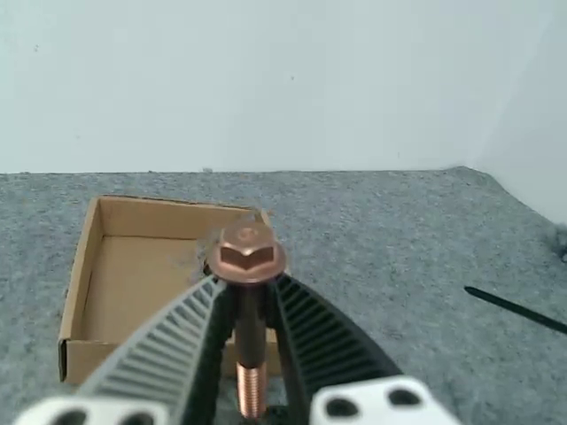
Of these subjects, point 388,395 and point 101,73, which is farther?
point 101,73

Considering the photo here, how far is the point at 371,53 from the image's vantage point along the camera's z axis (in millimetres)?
491

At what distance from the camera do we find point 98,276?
0.319 metres

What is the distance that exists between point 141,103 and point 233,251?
35.3 centimetres

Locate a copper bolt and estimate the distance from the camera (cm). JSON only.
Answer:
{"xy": [249, 302], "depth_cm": 12.3}

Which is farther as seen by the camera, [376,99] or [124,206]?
[376,99]

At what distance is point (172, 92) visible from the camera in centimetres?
42.3

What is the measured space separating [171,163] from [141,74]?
0.109m

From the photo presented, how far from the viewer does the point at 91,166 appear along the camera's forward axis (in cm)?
44.0

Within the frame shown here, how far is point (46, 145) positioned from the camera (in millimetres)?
407

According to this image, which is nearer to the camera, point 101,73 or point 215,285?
point 215,285

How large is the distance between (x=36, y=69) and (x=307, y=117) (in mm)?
295

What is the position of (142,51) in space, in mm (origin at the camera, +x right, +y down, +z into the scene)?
(-136, -158, 387)

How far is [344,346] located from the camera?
90 mm

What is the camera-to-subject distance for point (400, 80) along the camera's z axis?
53.2 centimetres

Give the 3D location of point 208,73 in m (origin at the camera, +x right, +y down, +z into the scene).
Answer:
(-0.080, -0.151, 0.425)

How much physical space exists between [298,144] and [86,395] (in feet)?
1.568

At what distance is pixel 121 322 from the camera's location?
29.1 centimetres
